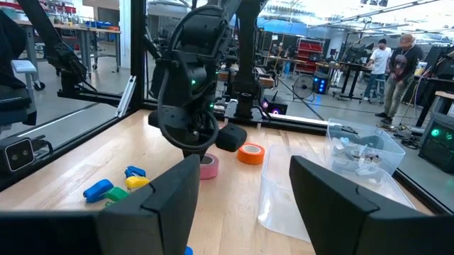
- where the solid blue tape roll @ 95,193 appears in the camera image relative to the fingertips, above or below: Below
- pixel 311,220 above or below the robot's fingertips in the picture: Below
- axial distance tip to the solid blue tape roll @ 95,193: 0.182 metres
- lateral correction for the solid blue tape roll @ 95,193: Left
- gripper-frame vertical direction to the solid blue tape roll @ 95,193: Down
